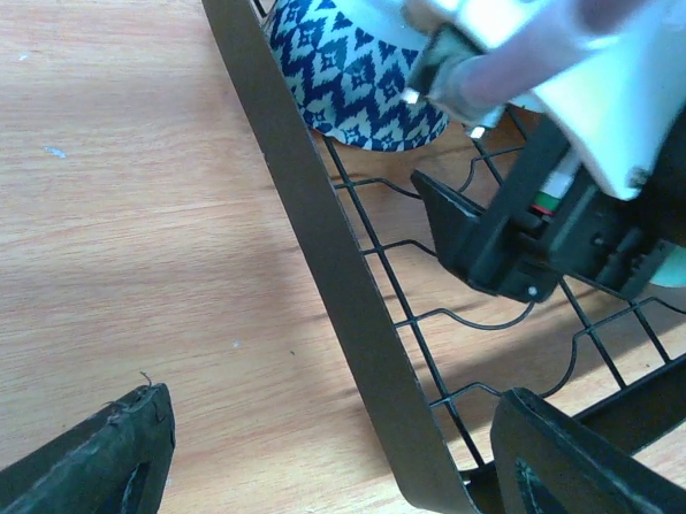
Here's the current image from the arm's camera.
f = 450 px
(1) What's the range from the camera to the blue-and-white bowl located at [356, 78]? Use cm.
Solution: 20.1 cm
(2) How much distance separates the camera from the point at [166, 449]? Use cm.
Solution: 9.2 cm
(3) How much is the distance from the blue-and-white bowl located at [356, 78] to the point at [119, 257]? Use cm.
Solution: 13.2 cm
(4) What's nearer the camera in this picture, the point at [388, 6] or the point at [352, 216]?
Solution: The point at [388, 6]
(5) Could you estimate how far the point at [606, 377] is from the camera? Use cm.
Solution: 24.8 cm
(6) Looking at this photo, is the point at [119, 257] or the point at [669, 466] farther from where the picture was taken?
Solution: The point at [669, 466]
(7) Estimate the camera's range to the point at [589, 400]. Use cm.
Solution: 23.9 cm
